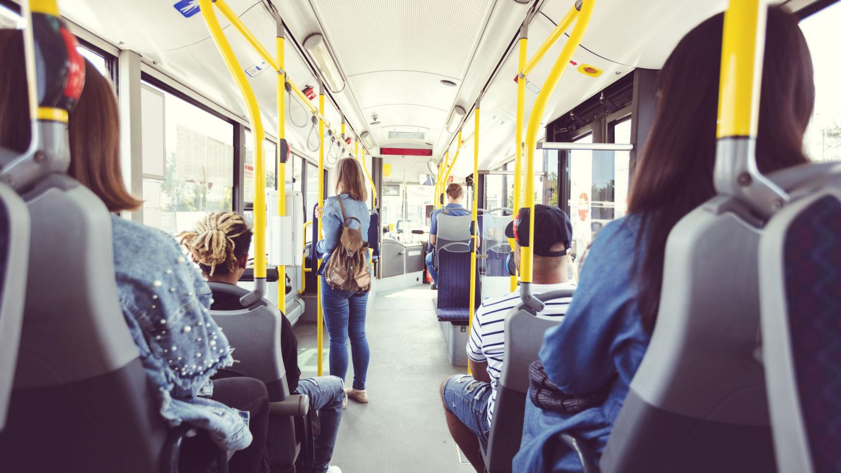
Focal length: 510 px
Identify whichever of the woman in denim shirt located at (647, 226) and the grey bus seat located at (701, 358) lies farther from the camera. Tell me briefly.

Probably the woman in denim shirt.

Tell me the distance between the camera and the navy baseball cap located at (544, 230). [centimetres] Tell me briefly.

Estimated at 182.8 centimeters.

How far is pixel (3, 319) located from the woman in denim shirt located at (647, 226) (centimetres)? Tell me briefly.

That's roughly 102.9 centimeters.

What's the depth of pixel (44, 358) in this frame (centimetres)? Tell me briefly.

I'd say 87.5 centimeters.

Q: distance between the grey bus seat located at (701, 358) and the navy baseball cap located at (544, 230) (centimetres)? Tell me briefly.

Close to 105.5 centimeters.

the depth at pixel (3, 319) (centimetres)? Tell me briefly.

Its depth is about 72.4 centimeters.

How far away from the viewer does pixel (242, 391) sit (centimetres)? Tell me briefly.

Its depth is about 129.5 centimeters.

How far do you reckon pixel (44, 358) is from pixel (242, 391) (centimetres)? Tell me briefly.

That's roughly 49.6 centimeters.

